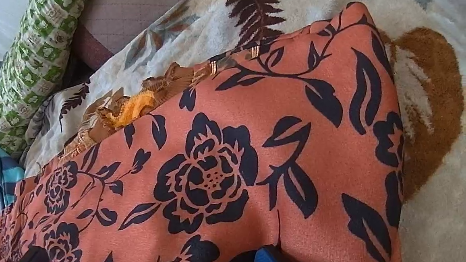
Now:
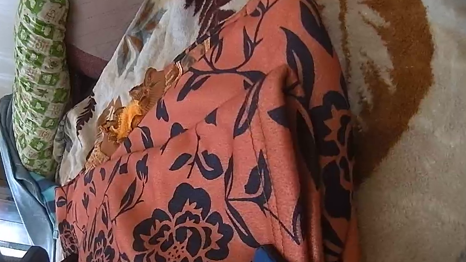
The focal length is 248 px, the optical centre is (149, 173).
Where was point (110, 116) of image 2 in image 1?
[106, 105]
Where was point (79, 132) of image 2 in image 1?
[63, 116]
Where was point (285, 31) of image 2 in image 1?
[356, 52]
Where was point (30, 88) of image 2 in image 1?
[26, 56]
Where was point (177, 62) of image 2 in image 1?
[212, 62]
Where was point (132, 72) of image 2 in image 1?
[144, 67]
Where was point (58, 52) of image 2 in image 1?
[68, 28]
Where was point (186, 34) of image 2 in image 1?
[223, 40]
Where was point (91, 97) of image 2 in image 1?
[85, 85]
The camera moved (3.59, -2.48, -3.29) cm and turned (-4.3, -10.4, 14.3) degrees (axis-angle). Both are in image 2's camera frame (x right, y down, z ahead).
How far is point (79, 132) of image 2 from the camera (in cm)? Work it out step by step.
In image 1: (63, 116)
Lens distortion: too large to triangulate
Estimated depth ≈ 50.0 cm
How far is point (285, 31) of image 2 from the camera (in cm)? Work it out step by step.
In image 1: (356, 52)
Lens distortion: too large to triangulate
Estimated depth ≈ 8.7 cm
